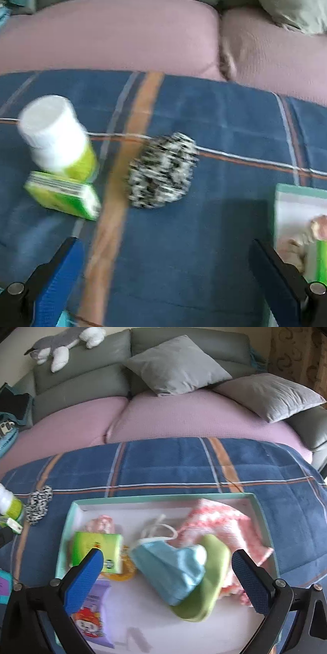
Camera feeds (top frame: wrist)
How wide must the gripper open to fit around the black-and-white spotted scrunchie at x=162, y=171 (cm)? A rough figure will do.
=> 6 centimeters.
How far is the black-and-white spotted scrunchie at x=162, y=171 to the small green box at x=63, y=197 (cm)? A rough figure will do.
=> 9 centimeters.
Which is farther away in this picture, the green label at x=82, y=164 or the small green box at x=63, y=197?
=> The green label.
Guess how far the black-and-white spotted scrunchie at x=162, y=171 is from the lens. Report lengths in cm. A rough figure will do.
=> 22 centimeters.
